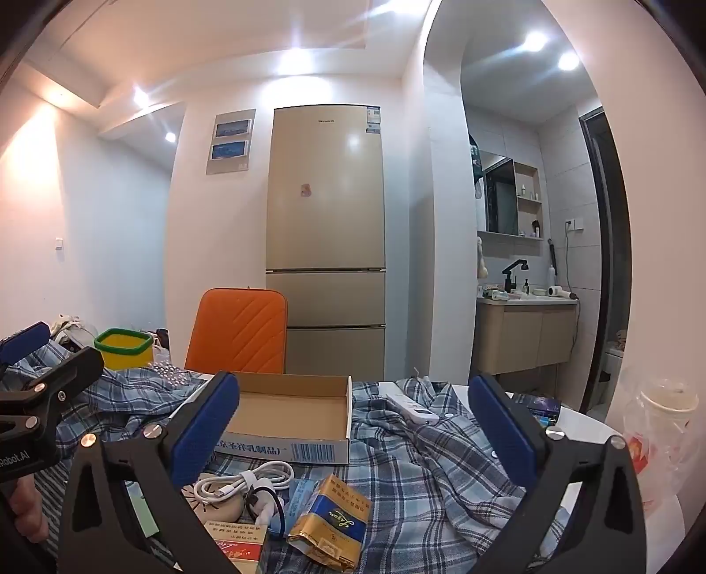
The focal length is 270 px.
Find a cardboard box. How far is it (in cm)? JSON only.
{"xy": [287, 417], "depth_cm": 37.9}
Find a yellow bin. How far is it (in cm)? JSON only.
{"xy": [123, 349], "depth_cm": 38.1}
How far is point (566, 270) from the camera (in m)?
1.542
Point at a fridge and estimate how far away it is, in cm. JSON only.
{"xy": [324, 186], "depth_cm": 111.9}
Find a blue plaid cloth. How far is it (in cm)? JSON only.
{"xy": [442, 497], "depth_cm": 21.2}
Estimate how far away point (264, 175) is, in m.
1.586
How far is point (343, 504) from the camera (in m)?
0.179
